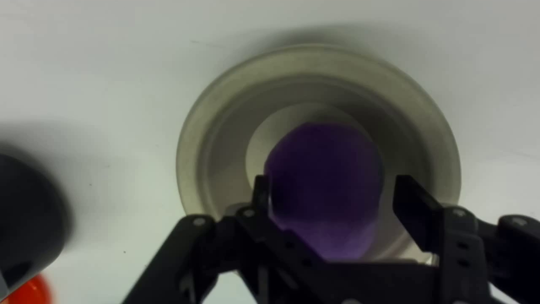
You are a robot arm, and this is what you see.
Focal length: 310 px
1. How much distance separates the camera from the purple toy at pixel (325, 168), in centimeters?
Estimated at 15.2 centimeters.
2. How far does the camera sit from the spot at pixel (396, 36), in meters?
About 0.174 meters.
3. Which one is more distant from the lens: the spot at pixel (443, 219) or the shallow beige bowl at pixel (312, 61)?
That's the shallow beige bowl at pixel (312, 61).
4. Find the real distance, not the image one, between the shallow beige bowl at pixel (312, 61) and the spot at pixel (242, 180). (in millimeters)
About 96 millimeters.
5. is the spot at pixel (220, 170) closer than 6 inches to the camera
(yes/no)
No.
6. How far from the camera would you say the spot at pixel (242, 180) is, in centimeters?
That's 21.8 centimeters.
